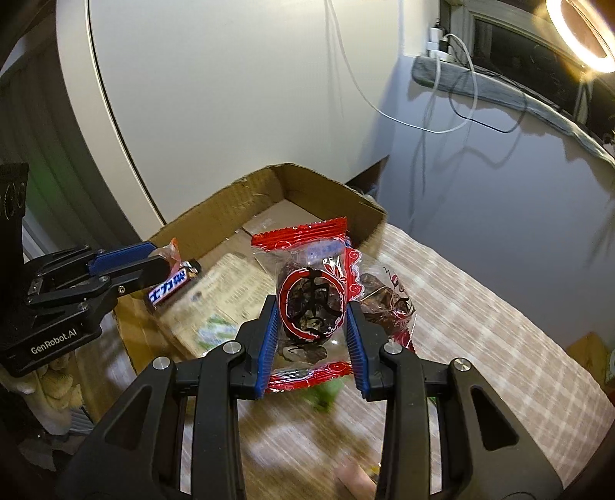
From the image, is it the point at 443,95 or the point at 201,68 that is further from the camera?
the point at 443,95

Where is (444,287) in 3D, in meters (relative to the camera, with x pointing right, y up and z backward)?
(0.149, -0.049, -0.228)

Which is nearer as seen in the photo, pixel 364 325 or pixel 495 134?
pixel 364 325

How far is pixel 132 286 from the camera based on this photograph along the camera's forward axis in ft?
0.371

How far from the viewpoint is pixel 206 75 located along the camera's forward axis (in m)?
0.219

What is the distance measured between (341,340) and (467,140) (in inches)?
23.92

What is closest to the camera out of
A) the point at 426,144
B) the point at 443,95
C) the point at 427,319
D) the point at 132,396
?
the point at 132,396

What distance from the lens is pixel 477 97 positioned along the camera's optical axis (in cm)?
36.4

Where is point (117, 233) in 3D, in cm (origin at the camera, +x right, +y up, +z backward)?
(-36.2, 1.8, -34.1)

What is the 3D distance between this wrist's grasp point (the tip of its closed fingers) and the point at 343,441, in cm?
12.8

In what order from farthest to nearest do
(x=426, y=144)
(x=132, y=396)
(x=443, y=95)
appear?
(x=426, y=144)
(x=443, y=95)
(x=132, y=396)

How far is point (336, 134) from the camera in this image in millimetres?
460

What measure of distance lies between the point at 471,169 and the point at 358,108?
33.5cm

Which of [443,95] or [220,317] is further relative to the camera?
[443,95]

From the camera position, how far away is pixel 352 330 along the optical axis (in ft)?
0.307

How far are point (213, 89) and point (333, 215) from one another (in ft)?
0.746

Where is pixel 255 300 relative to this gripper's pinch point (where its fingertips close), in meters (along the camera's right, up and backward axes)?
(-0.045, -0.011, -0.060)

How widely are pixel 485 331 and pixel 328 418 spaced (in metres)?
0.181

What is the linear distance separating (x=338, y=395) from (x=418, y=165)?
2.134ft

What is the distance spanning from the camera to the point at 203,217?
0.260m

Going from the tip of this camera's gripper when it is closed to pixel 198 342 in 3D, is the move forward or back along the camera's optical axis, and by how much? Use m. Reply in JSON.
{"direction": "forward", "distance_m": 0.036}

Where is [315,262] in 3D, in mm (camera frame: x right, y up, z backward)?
(3, -10, -118)

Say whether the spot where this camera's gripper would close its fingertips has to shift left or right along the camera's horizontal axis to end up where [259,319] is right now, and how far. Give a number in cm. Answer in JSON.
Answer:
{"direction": "left", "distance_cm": 2.2}

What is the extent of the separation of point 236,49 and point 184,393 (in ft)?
1.140

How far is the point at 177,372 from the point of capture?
0.065 meters

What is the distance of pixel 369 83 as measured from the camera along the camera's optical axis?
1.422 feet

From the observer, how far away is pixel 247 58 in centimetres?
24.0
